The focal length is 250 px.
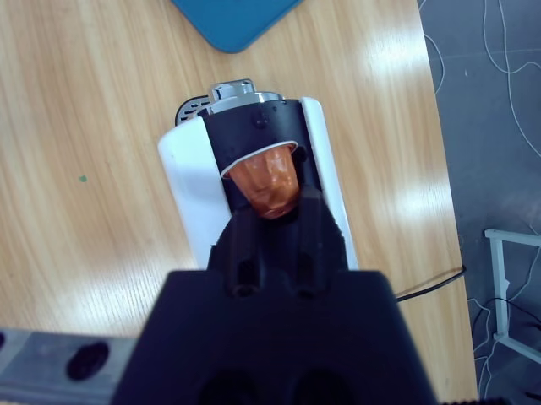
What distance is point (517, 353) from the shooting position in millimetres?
1678

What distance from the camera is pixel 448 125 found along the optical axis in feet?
4.409

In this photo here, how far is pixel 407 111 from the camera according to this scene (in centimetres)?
39.6

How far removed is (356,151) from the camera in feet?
1.237

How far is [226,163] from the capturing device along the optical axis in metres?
0.116

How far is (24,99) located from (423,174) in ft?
1.774

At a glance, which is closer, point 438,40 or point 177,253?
point 177,253

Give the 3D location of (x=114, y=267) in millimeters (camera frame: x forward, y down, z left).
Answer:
(300, 64, 195)

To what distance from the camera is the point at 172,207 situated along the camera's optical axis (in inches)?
12.34

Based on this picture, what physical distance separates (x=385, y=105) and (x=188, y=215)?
370 millimetres

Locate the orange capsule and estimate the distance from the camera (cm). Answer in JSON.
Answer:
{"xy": [269, 185], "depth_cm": 10.3}

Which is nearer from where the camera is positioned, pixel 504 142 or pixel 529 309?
pixel 504 142

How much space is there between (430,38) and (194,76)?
150.1 centimetres

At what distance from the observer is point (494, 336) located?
1.579 meters

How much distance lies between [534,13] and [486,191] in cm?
127.8

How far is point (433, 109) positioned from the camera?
41.0cm

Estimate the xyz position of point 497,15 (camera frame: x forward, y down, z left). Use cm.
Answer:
(139.5, -117.5, -129.9)

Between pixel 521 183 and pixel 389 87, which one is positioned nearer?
pixel 389 87
